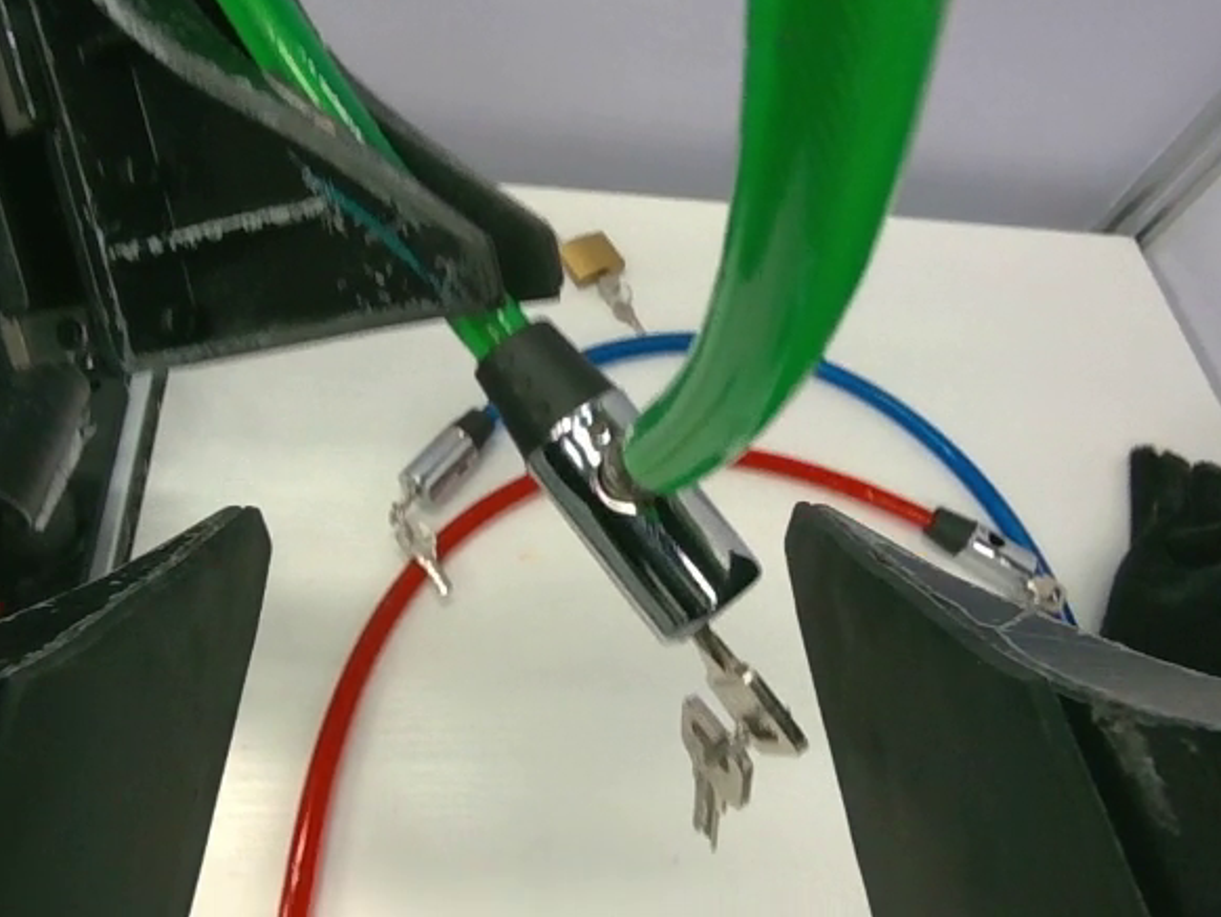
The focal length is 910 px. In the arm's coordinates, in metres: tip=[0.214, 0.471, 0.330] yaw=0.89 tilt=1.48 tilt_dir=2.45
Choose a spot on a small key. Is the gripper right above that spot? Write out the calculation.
Small key: pixel (716, 748)
Going straight down, the gripper lands at: (416, 844)
Gap right in the image ≈ 0.037 m
Gap up in the image ≈ -0.029 m (measured in the arm's xy plane; from this camera angle, the point appears above the landing spot)
Image right, in the arm's axes = (cos(yaw), sin(yaw)) = (cos(0.89), sin(0.89)) = (0.629, 0.777)
Image up, in the arm's axes = (-sin(yaw), cos(yaw)) = (-0.777, 0.629)
Move = gap right × image right + gap up × image up = 0.037 × (0.629, 0.777) + (-0.029) × (-0.777, 0.629) = (0.046, 0.011) m
Goal = tip + move = (0.214, 0.471) + (0.046, 0.011) = (0.260, 0.482) m
Length of the move = √(0.046² + 0.011²) = 0.047 m
Lined up (within 0.02 m)? 0.047 ≥ 0.02, so no
